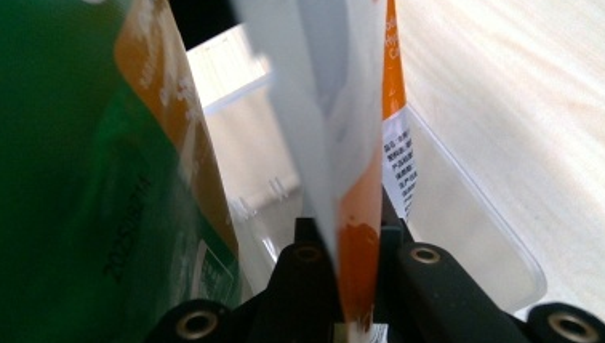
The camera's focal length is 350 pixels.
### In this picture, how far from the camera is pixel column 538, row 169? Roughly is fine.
Looks like 20cm.

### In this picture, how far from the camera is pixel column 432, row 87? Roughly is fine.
Looks like 24cm.

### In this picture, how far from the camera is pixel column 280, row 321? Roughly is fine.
Looks like 6cm.

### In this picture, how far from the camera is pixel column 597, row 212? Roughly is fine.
Looks like 19cm.

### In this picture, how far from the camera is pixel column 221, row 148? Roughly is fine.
Looks like 26cm.

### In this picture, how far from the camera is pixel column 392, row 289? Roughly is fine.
Looks like 7cm.

